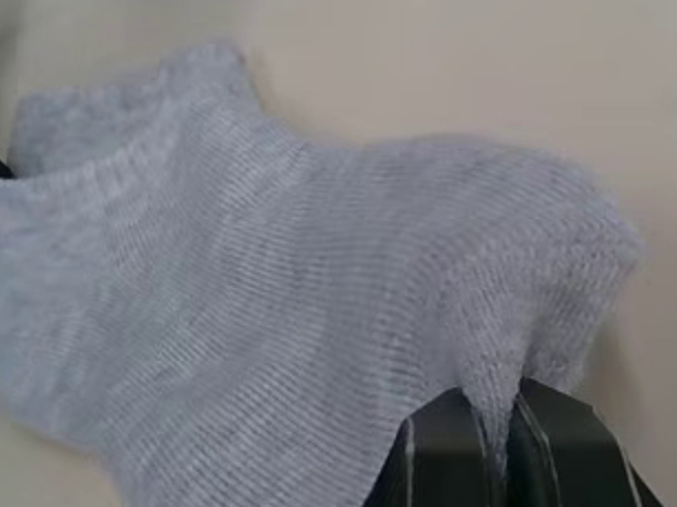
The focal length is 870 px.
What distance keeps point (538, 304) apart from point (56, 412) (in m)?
0.133

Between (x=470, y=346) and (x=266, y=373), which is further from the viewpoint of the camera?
(x=266, y=373)

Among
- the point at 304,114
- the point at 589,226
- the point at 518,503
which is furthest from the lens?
the point at 304,114

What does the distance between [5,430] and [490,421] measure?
0.601 feet

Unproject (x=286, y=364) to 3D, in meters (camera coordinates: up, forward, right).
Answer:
(-0.019, 0.148, -0.008)

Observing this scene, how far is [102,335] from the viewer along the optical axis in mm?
199

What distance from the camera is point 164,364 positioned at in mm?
179

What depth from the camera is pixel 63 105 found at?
0.830 feet

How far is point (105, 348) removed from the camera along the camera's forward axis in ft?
0.642

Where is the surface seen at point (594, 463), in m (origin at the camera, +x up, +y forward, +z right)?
(-0.018, 0.070, 0.022)

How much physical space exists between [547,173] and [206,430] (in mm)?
73

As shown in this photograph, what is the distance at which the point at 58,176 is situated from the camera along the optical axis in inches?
9.14

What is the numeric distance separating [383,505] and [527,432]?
15 millimetres

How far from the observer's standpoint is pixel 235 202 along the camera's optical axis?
0.628 ft

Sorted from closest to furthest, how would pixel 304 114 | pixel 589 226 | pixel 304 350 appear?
pixel 589 226
pixel 304 350
pixel 304 114

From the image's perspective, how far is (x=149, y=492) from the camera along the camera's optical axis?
0.155 meters

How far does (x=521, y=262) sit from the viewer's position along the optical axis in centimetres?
10.1

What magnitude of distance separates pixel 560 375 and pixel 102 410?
0.362 ft

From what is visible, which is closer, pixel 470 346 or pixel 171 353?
pixel 470 346

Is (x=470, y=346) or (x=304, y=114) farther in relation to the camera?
(x=304, y=114)

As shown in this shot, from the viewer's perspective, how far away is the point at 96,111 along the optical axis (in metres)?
0.244

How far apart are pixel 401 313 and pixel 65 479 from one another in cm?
12.4

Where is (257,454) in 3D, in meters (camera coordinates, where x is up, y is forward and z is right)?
(-0.032, 0.139, -0.013)
